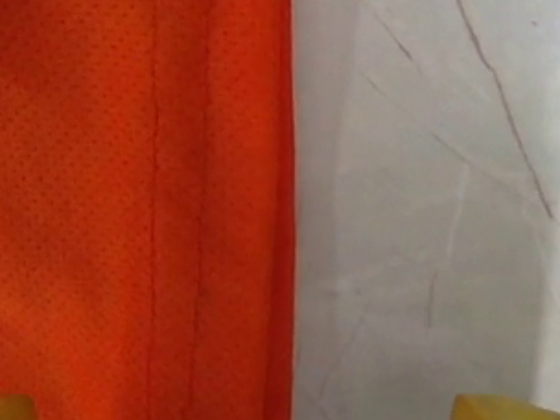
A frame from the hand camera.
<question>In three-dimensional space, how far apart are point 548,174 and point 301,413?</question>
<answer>5.4 cm</answer>
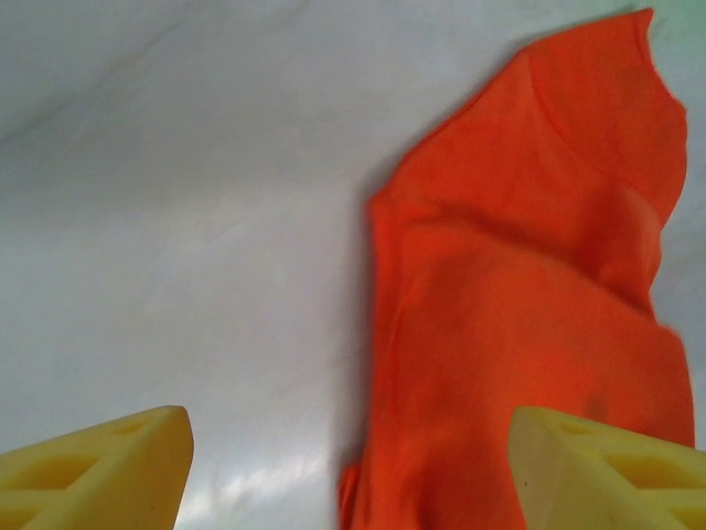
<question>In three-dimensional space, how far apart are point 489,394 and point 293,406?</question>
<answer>9.1 cm</answer>
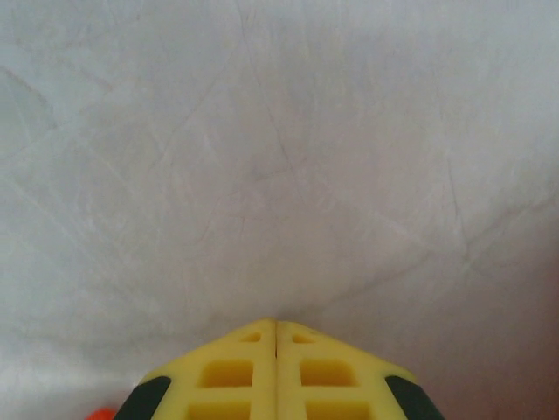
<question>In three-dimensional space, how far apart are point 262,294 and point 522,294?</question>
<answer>7.0 cm</answer>
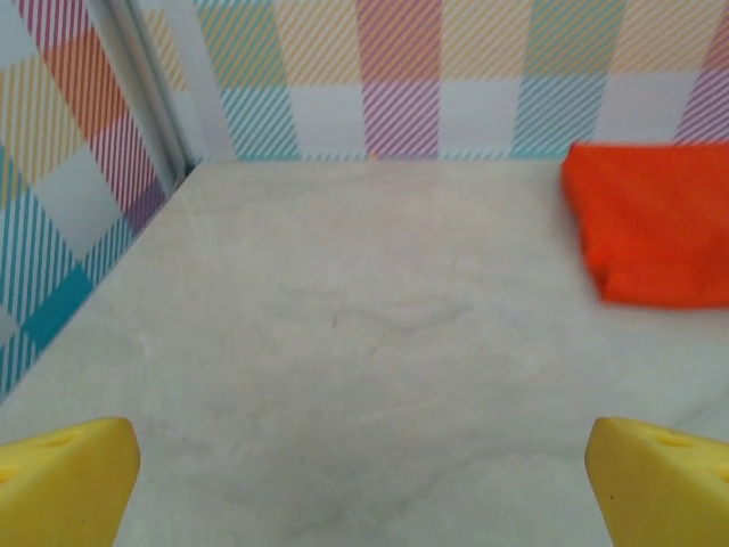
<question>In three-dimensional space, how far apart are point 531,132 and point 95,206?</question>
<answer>49.2 cm</answer>
